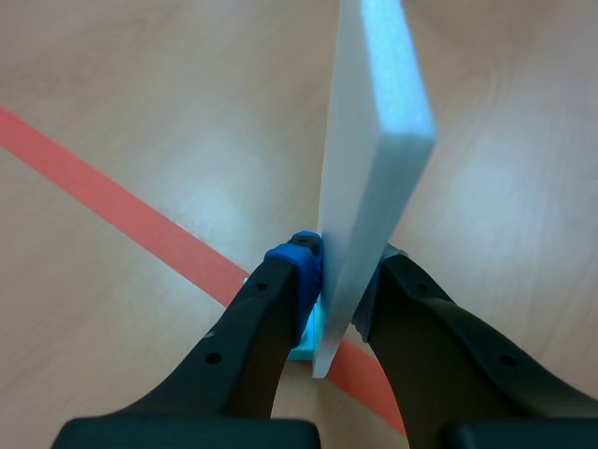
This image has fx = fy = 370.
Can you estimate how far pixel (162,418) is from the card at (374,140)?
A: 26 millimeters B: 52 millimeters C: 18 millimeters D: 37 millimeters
B: 52 millimeters
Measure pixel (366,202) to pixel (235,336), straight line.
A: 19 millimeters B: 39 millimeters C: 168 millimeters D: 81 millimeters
B: 39 millimeters
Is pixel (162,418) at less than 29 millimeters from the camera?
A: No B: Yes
A: No
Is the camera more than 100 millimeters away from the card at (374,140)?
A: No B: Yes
A: No
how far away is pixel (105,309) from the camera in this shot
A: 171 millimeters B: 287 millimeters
A: 171 millimeters
